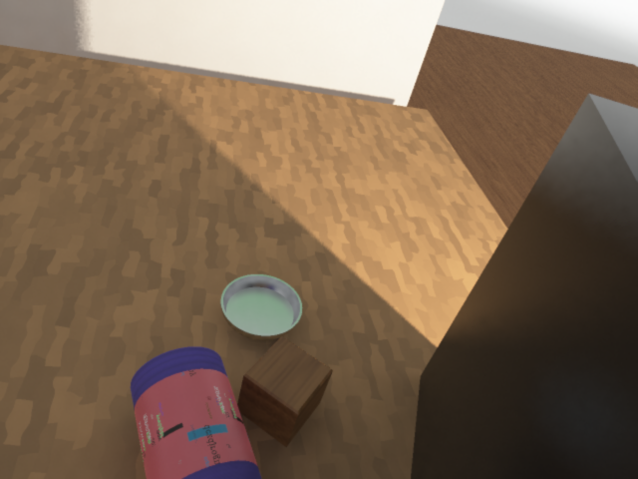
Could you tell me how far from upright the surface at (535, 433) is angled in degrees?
0°
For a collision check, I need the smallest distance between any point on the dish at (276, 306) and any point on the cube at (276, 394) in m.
0.02 m
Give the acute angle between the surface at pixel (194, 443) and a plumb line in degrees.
79°
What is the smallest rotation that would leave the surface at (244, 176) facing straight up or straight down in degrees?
0°
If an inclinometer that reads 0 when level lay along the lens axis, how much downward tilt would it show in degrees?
38°
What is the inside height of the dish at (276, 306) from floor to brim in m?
0.01 m
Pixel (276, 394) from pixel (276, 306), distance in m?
0.10 m
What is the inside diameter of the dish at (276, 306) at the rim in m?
0.06 m
